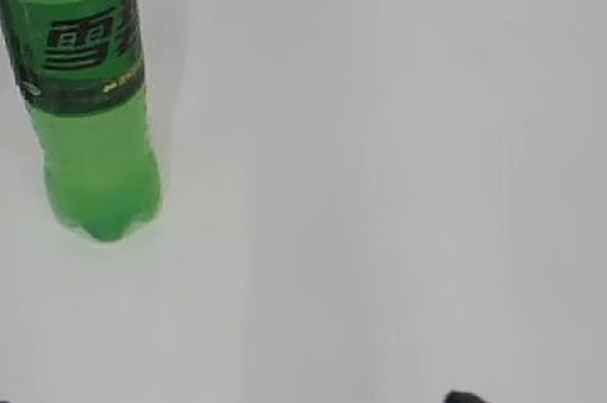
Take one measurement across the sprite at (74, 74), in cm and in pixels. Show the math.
Actual size ≈ 5.4 cm
Endpoints: (18, 81), (142, 67)
Size in pixels = √((142 - 18)² + (81 - 67)²) = 125 px
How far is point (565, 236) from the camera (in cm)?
42.7
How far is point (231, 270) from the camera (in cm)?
42.2
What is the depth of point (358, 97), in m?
0.496
